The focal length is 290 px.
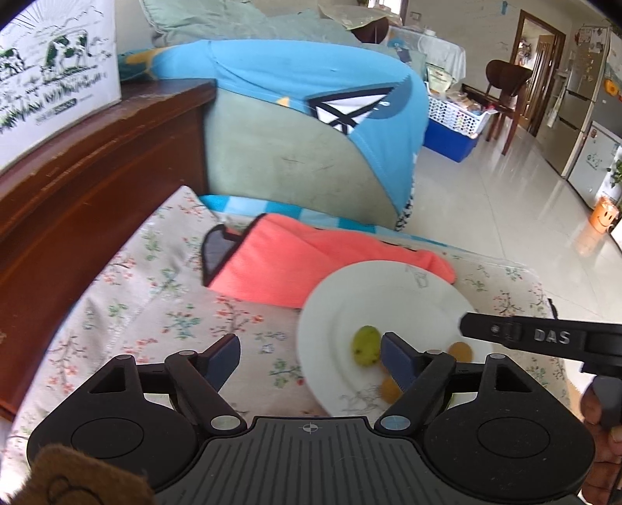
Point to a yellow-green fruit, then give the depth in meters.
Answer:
(366, 345), 0.241 meters

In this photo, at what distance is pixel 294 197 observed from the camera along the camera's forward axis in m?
0.44

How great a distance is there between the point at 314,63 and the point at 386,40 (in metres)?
2.05

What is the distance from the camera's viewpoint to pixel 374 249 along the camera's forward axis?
343 mm

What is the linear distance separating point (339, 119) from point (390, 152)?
0.08m

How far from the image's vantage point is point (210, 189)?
472 mm

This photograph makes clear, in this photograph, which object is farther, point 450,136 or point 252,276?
point 450,136

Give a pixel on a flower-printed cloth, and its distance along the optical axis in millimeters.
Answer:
(171, 311), 278 millimeters

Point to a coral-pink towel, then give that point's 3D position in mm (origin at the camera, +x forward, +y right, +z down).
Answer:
[296,264], at (309, -17, -4)

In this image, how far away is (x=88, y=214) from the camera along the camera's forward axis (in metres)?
0.23

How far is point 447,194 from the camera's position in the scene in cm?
121.9

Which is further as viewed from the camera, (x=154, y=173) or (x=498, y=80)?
(x=498, y=80)

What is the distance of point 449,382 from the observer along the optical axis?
8.1 cm

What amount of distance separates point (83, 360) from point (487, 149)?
2.62 meters

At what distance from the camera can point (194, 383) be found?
0.08 meters

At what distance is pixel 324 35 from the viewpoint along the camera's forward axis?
1047 mm

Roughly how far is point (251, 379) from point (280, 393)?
0.03 metres

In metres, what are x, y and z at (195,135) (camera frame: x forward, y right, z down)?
(0.370, -0.170, -0.196)

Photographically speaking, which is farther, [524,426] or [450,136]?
[450,136]

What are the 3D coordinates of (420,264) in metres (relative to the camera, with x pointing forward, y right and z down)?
(0.337, 0.132, -0.005)

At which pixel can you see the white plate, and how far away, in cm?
(393, 295), 31.0 cm

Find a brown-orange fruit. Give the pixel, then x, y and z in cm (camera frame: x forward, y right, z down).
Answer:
(461, 350), at (24.6, 14.4, 7.9)
